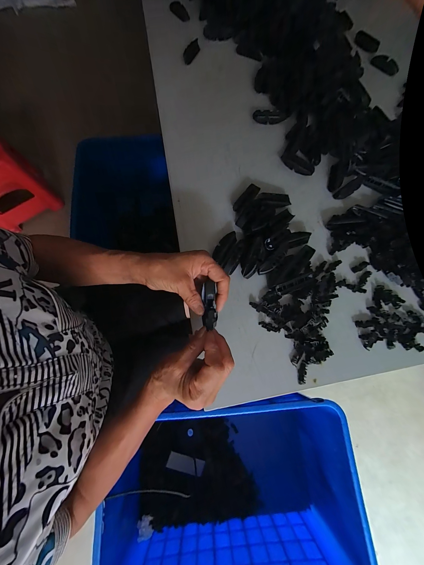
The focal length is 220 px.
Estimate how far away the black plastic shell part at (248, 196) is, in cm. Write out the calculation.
Edge pixels: (256, 186), (234, 211)
Actual size ≈ 6.5 cm
Apparent size = √((256 − 234)² + (211 − 186)²) = 33 px
Distance = focal length × actual size ÷ apparent size = 220 × 6.5 ÷ 33 = 43.3 cm
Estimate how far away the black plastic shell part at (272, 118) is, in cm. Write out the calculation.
Edge pixels: (252, 116), (288, 116)
Actual size ≈ 8.0 cm
Apparent size = 288 − 252 = 36 px
Distance = focal length × actual size ÷ apparent size = 220 × 8.0 ÷ 36 = 48.9 cm
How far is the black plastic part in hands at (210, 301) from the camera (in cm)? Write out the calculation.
Edge pixels: (209, 279), (210, 330)
Actual size ≈ 6.7 cm
Apparent size = √((210 − 209)² + (330 − 279)²) = 51 px
Distance = focal length × actual size ÷ apparent size = 220 × 6.7 ÷ 51 = 28.9 cm
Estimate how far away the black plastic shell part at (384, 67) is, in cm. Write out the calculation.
Edge pixels: (372, 57), (397, 72)
Actual size ≈ 7.3 cm
Apparent size = √((397 − 372)² + (72 − 57)²) = 29 px
Distance = focal length × actual size ÷ apparent size = 220 × 7.3 ÷ 29 = 55.4 cm
